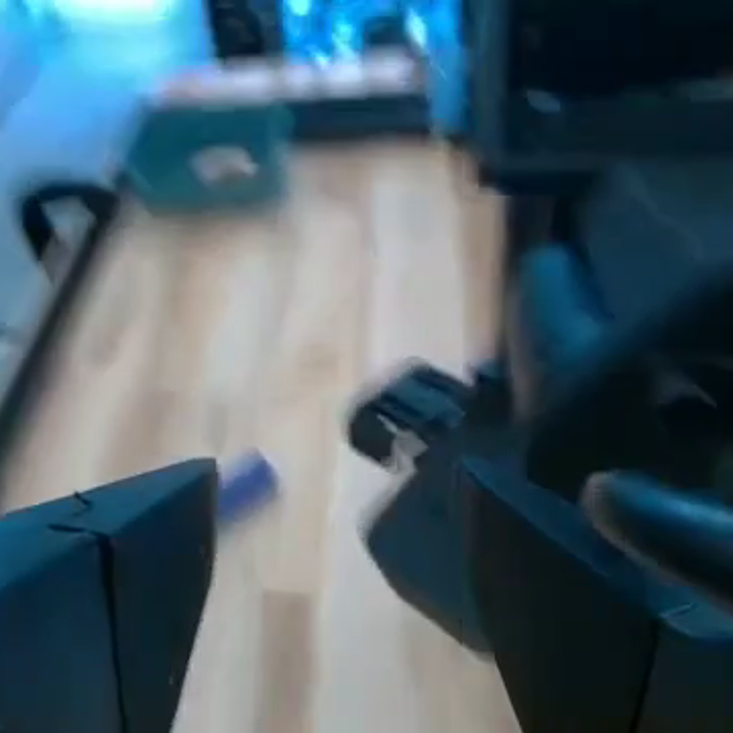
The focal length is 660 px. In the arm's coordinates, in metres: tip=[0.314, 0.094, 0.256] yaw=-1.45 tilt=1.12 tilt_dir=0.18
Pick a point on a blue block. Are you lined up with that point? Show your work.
Blue block: pixel (245, 479)
Going straight down, the gripper lands: below the picture
Gap right in the picture: about -0.058 m
Gap up in the picture: about 0.174 m
Picture right, in the arm's axes = (cos(yaw), sin(yaw)) = (cos(-1.45), sin(-1.45)) = (0.121, -0.993)
Picture up, in the arm's axes = (-sin(yaw), cos(yaw)) = (0.993, 0.121)
Move = gap right * picture right + gap up * picture up = -0.058 * (0.121, -0.993) + 0.174 * (0.993, 0.121) = (0.166, 0.079) m
Goal = tip + move = (0.314, 0.094) + (0.166, 0.079) = (0.480, 0.173) m
Length of the move = sqrt(0.166^2 + 0.079^2) = 0.184 m
Lined up (within 0.02 m)? 0.184 >= 0.02, so no
